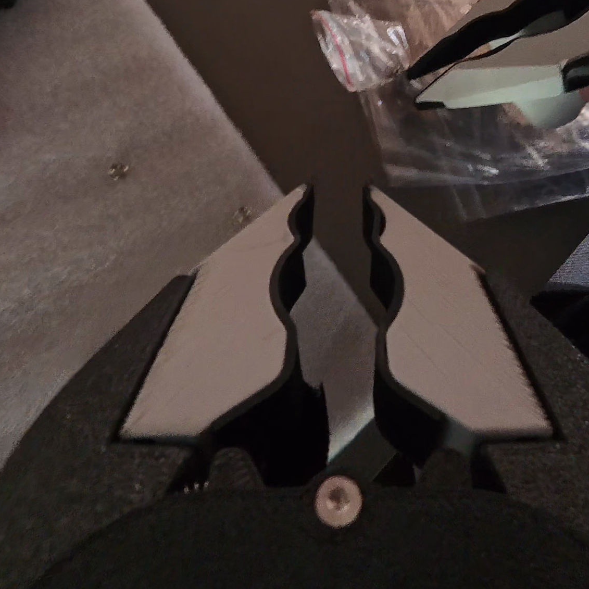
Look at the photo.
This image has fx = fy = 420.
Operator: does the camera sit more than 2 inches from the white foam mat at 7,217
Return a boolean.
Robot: true
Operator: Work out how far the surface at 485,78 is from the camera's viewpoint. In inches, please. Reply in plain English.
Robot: Roughly 6.3 inches.
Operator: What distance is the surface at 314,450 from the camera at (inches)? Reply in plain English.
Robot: Maybe 6.4 inches.
